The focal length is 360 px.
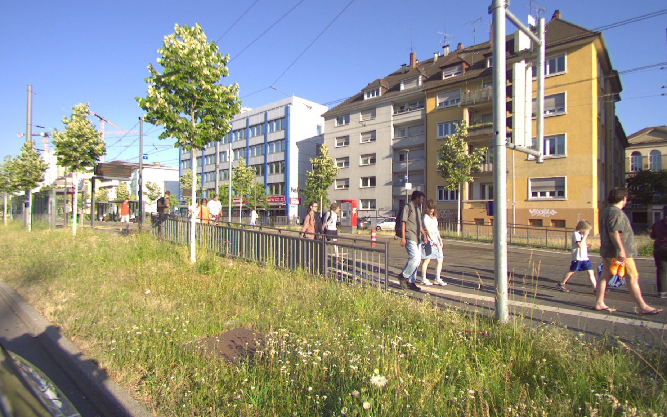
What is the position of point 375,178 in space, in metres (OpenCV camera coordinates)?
(5.13, -3.49, 43.86)

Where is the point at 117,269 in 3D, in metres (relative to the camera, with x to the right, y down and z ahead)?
(-4.95, 1.34, 8.17)

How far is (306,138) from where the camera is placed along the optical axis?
57.6m

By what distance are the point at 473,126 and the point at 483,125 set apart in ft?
3.14

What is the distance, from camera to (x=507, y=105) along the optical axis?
4.91m

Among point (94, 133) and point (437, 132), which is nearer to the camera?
point (94, 133)

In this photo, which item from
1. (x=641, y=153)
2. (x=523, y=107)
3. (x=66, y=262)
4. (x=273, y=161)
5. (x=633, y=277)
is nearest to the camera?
(x=633, y=277)

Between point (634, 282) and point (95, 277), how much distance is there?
9.26 m

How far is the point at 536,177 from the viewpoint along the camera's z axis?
30188 millimetres

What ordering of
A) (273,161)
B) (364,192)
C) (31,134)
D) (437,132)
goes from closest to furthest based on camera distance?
(31,134), (437,132), (364,192), (273,161)

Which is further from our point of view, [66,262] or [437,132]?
[437,132]

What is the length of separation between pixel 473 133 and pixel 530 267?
2661cm

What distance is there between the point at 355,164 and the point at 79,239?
35.2 m

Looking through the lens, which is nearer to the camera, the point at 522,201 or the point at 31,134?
the point at 31,134

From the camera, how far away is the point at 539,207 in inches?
1177

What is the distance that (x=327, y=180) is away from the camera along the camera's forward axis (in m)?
25.5

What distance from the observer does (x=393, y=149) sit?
42.7 metres

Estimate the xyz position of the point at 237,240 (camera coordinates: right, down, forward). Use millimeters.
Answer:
(-2441, 790, 9085)

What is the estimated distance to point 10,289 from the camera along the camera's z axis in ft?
20.9

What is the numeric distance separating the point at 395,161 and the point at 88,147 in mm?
33925

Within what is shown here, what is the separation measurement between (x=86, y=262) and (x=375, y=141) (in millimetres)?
37773

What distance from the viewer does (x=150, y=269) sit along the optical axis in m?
7.84

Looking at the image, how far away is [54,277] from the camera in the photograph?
288 inches
